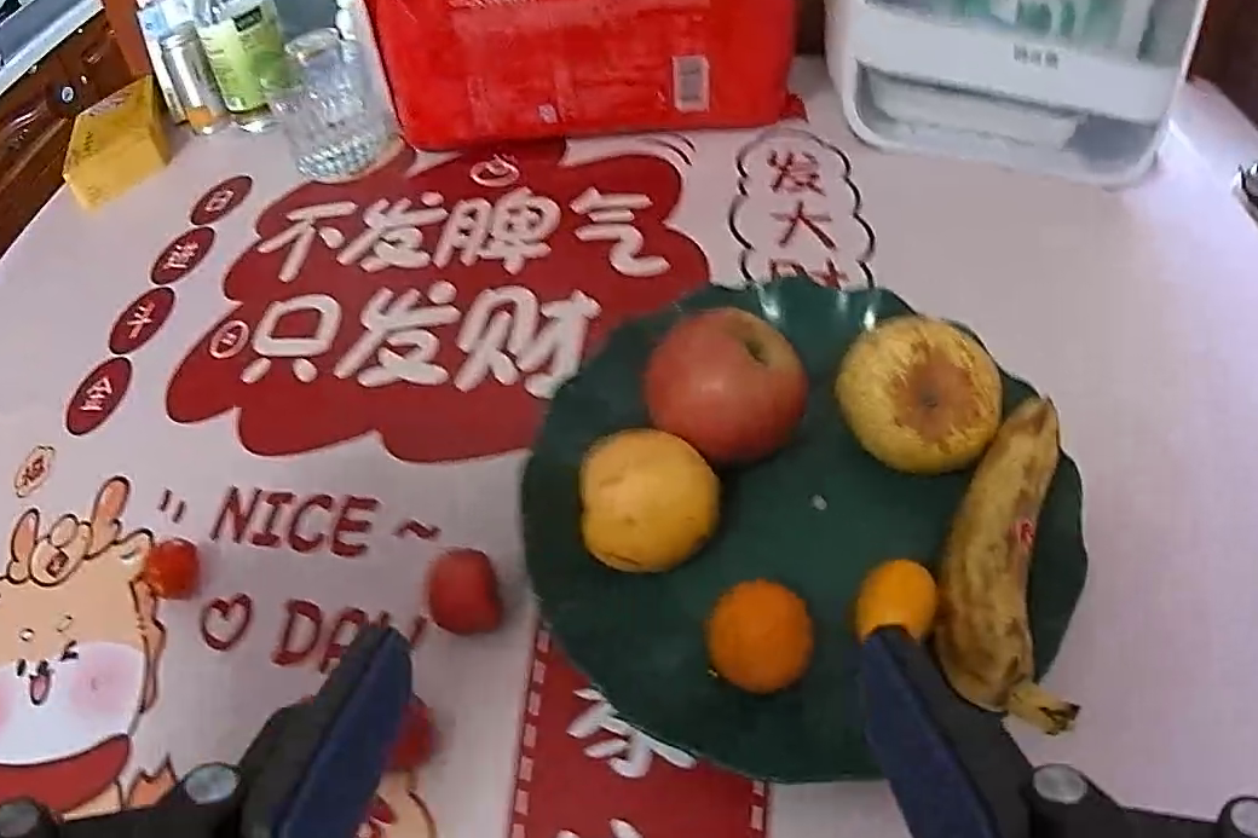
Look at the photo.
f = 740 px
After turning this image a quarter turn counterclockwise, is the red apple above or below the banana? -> Below
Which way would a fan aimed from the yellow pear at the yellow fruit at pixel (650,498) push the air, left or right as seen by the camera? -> Left
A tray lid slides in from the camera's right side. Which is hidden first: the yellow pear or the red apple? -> The yellow pear
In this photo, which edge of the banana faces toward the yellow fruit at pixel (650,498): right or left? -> Left
